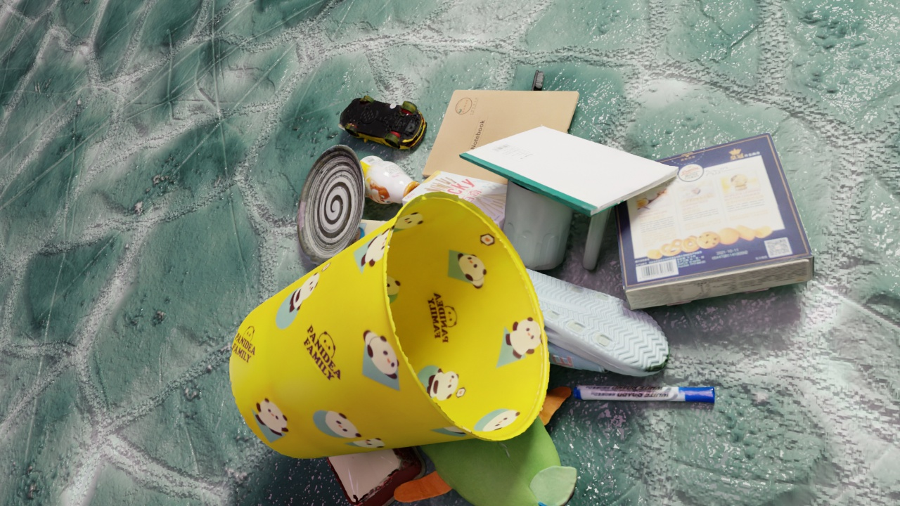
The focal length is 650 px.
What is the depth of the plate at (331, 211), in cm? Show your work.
Edges: (338, 144), (324, 261)
True size across the line of sight ≈ 17.2 cm
Size in the image = √((338 − 324)² + (261 − 144)²) = 118 px
Distance = focal length × true size ÷ size in the image = 650 × 17.2 ÷ 118 = 94.7 cm
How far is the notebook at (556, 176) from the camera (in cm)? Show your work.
Edges: (460, 154), (676, 171)
True size across the line of sight ≈ 25.4 cm
Size in the image = √((676 − 460)² + (171 − 154)²) = 217 px
Distance = focal length × true size ÷ size in the image = 650 × 25.4 ÷ 217 = 76.1 cm
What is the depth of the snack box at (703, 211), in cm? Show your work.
Edges: (618, 250), (796, 206)
True size across the line of sight ≈ 20.0 cm
Size in the image = √((796 − 618)² + (250 − 206)²) = 183 px
Distance = focal length × true size ÷ size in the image = 650 × 20.0 ÷ 183 = 71.0 cm
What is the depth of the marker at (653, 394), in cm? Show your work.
Edges: (572, 392), (714, 395)
True size across the line of sight ≈ 15.2 cm
Size in the image = √((714 − 572)² + (395 − 392)²) = 142 px
Distance = focal length × true size ÷ size in the image = 650 × 15.2 ÷ 142 = 69.6 cm
